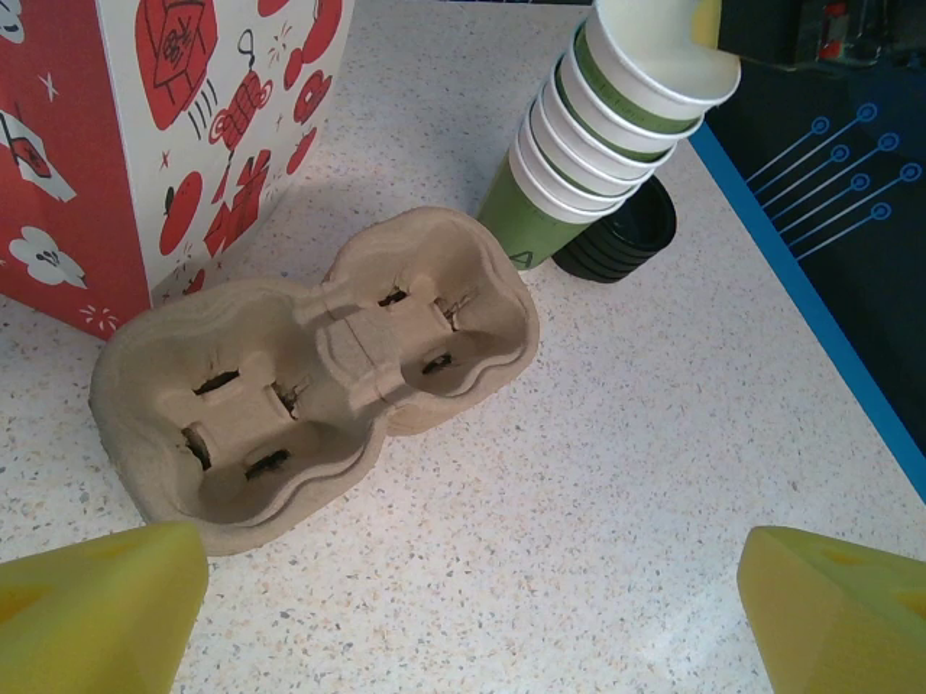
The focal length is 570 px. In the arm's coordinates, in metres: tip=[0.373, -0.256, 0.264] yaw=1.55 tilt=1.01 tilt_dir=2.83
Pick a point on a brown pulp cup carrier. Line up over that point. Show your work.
Brown pulp cup carrier: at (249, 398)
Spot straight below the gripper: (271, 605)
Offset right in the image ≈ -0.033 m
Offset up in the image ≈ 0.087 m
Image right, in the arm's axes = (cos(yaw), sin(yaw)) = (cos(1.55), sin(1.55)) = (0.021, 1.000)
Image up, in the arm's axes = (-sin(yaw), cos(yaw)) = (-1.000, 0.021)
Move = offset right × image right + offset up × image up = -0.033 × (0.021, 1.000) + 0.087 × (-1.000, 0.021) = (-0.088, -0.031) m
Goal = tip + move = (0.373, -0.256) + (-0.088, -0.031) = (0.285, -0.287) m
Length of the move = √((-0.088)² + (-0.031)²) = 0.093 m
Lined up to begin with (within 0.02 m)? 0.093 ≥ 0.02, so no
